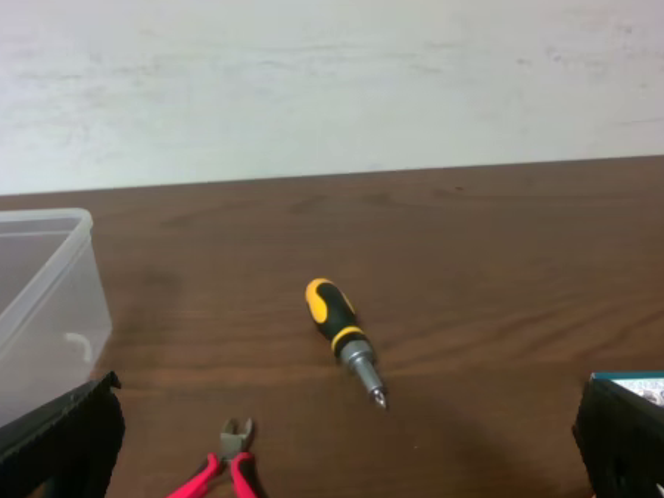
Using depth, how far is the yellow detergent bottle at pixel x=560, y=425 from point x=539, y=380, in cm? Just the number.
No yellow detergent bottle in this image
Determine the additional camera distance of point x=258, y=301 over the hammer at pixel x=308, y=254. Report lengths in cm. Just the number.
No hammer in view
Point to a yellow-and-black screwdriver, then give the depth in cm.
x=342, y=339, 32.9 cm
What's the range from the camera to point x=401, y=33, in cm? Just the number.
52.0
